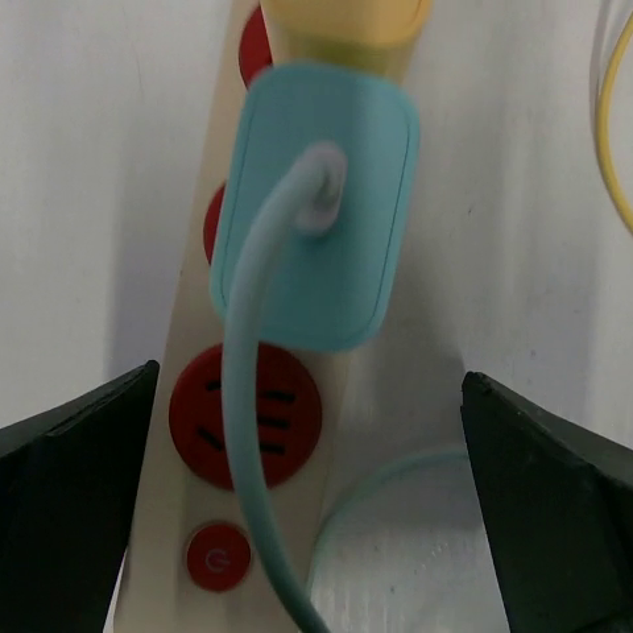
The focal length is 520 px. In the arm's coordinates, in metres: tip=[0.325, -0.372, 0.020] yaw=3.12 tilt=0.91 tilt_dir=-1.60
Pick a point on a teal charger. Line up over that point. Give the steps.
Teal charger: pixel (330, 284)
Going straight down, the gripper lands at: (312, 381)
Error right in the image ≈ 0.006 m
Error up in the image ≈ 0.020 m
Image right, in the arm's axes = (cos(yaw), sin(yaw)) = (cos(3.12), sin(3.12)) = (-1.000, 0.022)
Image up, in the arm's axes = (-sin(yaw), cos(yaw)) = (-0.022, -1.000)
Move = error right · image right + error up · image up = 0.006 · (-1.000, 0.022) + 0.020 · (-0.022, -1.000) = (-0.006, -0.020) m
New position = tip + move = (0.325, -0.372) + (-0.006, -0.020) = (0.319, -0.392) m
Length of the move = √((-0.006)² + (-0.020)²) = 0.021 m
Lined up before the move (within 0.02 m)? 0.021 ≥ 0.02, so no
